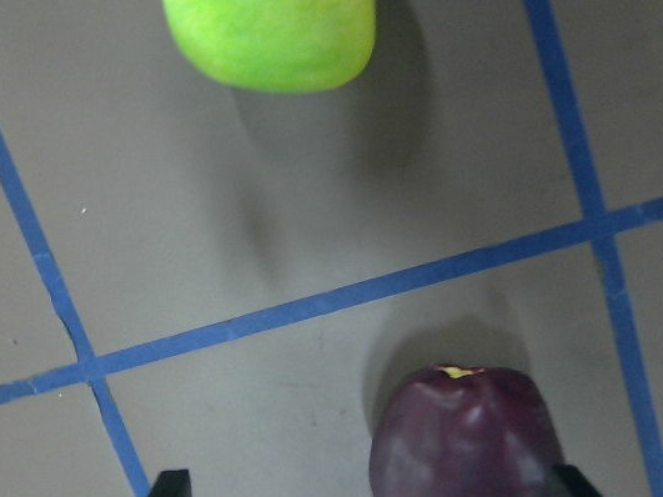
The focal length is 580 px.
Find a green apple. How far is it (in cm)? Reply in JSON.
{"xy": [279, 31], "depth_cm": 16.9}
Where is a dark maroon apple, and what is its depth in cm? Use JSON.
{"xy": [467, 451], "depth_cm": 20.6}
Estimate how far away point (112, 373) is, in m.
0.27
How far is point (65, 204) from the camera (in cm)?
25.4
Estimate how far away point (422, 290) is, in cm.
25.4
